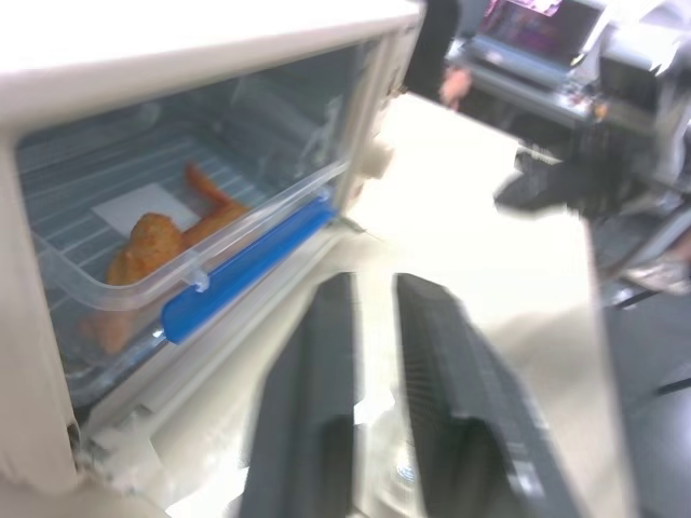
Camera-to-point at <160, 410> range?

It's 22 centimetres away.

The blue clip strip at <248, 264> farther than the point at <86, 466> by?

Roughly 7 centimetres farther from the camera.

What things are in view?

In view are a white appliance, a clear container with a blue clip, golden-brown food pieces, a dark gripper, a pale table, and a blurry background with a laptop and part of a person.

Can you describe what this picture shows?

A dark two-fingered gripper reaches over a pale table beside an open white appliance, which holds a clear plastic container with fried-chicken-like pieces inside and a blue clip on its edge.

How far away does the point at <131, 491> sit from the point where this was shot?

It's roughly 19 centimetres from the lens.

